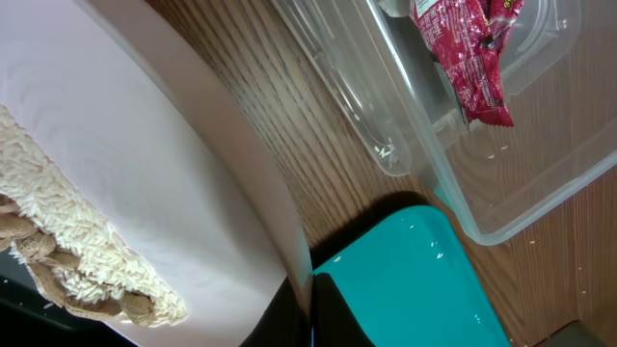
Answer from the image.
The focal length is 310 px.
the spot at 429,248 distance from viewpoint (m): 0.31
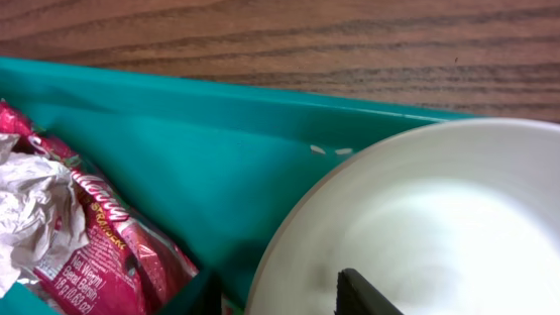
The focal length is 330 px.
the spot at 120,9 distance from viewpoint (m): 0.16
